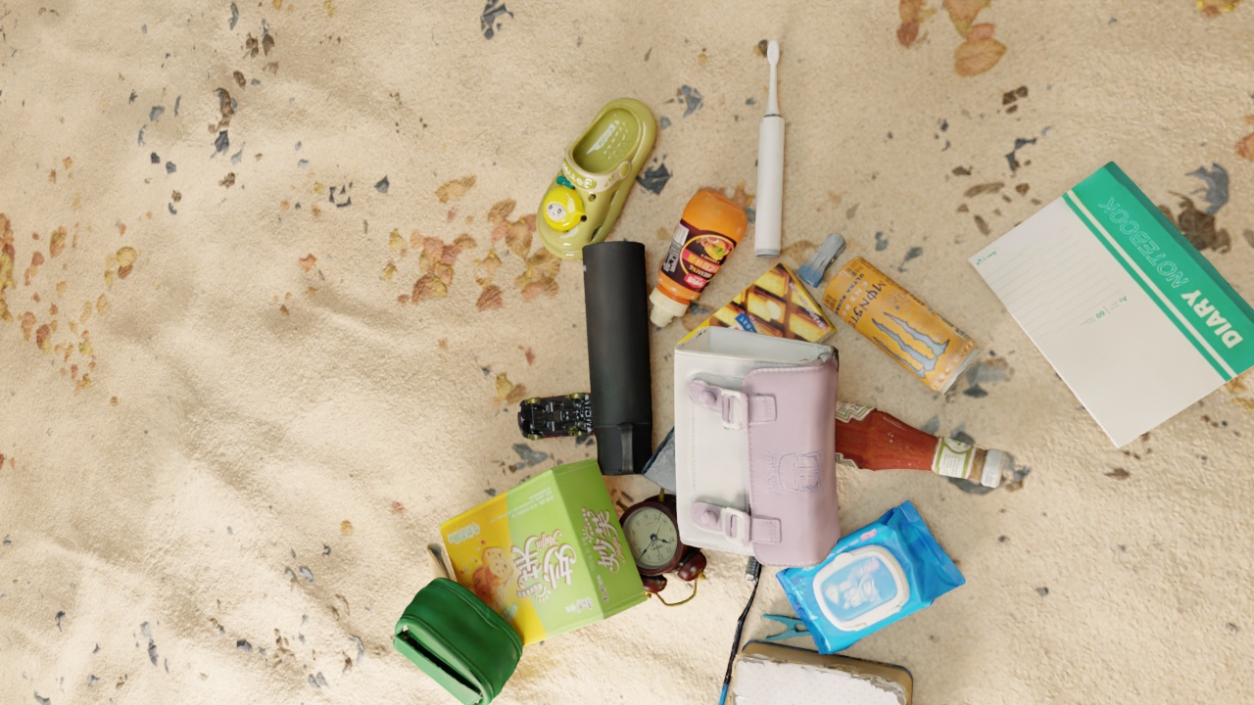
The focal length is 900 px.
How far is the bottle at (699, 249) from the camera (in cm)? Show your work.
Edges: (737, 203), (651, 321)
Real span across the line of sight ≈ 15.1 cm
Span in the image = √((737 - 651)² + (321 - 203)²) = 146 px
Distance = focal length × real span / span in the image = 900 × 15.1 / 146 = 93.1 cm
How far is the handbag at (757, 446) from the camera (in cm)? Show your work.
Edges: (763, 334), (763, 565)
Real span across the line of sight ≈ 21.1 cm
Span in the image = 565 - 334 = 231 px
Distance = focal length × real span / span in the image = 900 × 21.1 / 231 = 82.2 cm
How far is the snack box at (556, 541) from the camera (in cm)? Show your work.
Edges: (454, 577), (617, 516)
Real span across the line of sight ≈ 18.4 cm
Span in the image = √((617 - 454)² + (577 - 516)²) = 174 px
Distance = focal length × real span / span in the image = 900 × 18.4 / 174 = 95.2 cm
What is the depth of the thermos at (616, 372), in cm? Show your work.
Edges: (612, 241), (624, 476)
Real span across the line of sight ≈ 24.7 cm
Span in the image = √((624 - 612)² + (476 - 241)²) = 235 px
Distance = focal length × real span / span in the image = 900 × 24.7 / 235 = 94.6 cm
